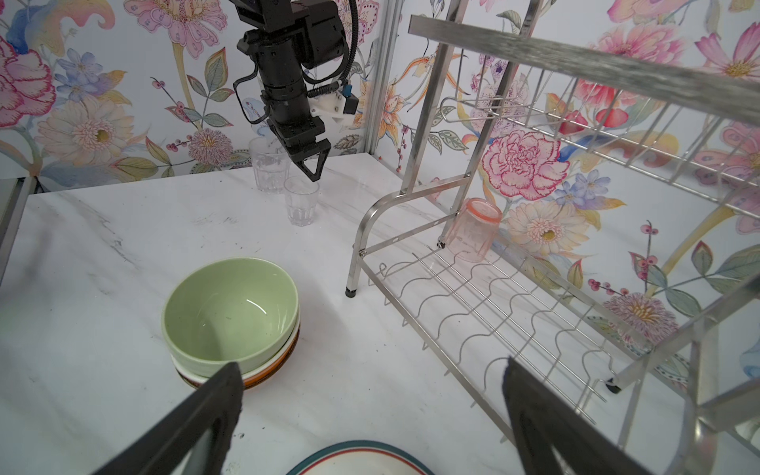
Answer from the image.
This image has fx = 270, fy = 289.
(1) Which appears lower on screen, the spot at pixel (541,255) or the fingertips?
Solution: The fingertips
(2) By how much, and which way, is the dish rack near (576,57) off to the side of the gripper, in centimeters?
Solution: Right by 11.2 centimeters
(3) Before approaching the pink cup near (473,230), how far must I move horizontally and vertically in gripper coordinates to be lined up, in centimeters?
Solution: Right by 16.6 centimeters and down by 10.5 centimeters
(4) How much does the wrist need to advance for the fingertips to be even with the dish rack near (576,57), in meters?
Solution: About 0.101 meters
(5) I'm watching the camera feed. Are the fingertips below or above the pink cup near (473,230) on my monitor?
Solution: Below
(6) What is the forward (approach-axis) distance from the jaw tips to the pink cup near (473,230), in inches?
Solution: About 11.9 inches
